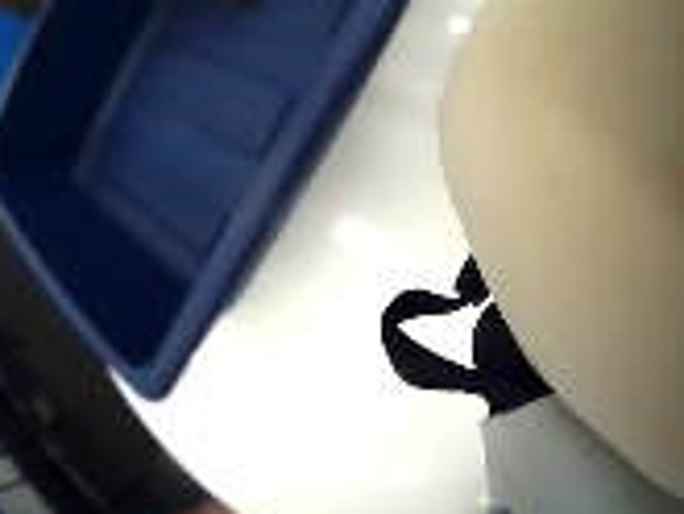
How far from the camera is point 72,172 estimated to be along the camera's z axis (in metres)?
0.208

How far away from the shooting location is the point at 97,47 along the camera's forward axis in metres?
0.165

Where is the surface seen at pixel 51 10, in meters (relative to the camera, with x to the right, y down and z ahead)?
(-0.192, -0.174, 0.116)

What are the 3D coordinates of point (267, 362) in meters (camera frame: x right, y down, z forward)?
(-0.050, 0.080, 0.238)

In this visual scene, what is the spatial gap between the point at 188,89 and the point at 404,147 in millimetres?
163

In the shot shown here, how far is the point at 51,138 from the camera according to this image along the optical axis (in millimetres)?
176

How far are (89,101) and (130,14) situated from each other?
3.40 inches

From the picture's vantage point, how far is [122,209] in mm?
215

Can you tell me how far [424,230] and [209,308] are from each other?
143mm

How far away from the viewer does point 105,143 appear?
8.30 inches

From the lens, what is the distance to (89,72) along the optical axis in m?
0.172

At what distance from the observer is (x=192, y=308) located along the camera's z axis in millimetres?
131

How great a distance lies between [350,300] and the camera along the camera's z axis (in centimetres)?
22.5

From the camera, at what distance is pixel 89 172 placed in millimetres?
215

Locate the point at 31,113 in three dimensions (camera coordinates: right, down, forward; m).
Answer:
(-0.230, -0.103, 0.148)
